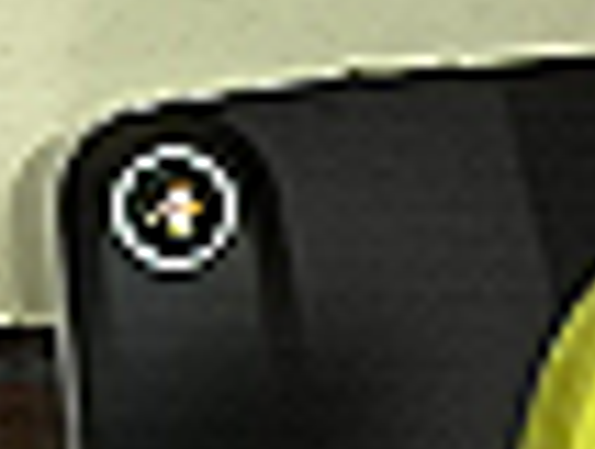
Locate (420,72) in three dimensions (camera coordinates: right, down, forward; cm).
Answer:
(6.4, -7.9, 52.1)

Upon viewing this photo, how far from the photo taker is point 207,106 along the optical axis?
0.483 meters

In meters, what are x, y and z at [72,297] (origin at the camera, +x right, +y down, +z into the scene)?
(-0.098, 0.031, 0.456)

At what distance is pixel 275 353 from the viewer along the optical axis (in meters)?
0.465

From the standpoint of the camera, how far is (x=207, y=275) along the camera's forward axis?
0.466 metres

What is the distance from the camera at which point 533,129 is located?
60.3 cm

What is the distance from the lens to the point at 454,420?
0.471 meters

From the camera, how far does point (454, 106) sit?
51.5cm

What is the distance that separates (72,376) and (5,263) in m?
0.222

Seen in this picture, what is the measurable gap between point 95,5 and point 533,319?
32.9 centimetres

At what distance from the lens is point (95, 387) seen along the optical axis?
1.483 ft

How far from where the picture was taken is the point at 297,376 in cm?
46.6

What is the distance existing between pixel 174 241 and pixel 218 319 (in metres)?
0.040

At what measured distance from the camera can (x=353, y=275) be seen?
479 mm

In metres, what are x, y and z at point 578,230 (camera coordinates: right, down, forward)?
(0.155, 0.003, 0.560)

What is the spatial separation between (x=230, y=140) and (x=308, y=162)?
1.54 inches
